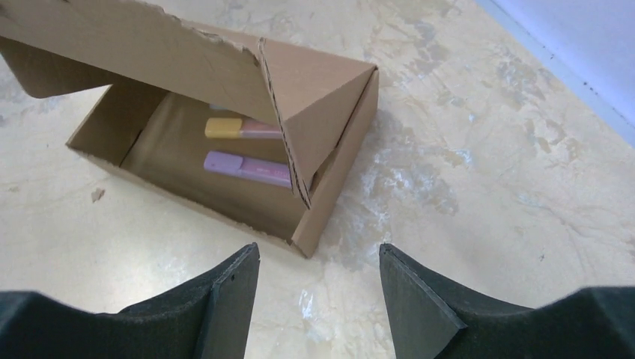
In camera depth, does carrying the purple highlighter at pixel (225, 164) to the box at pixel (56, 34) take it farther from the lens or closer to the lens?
closer

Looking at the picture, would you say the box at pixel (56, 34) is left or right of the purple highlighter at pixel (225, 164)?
left

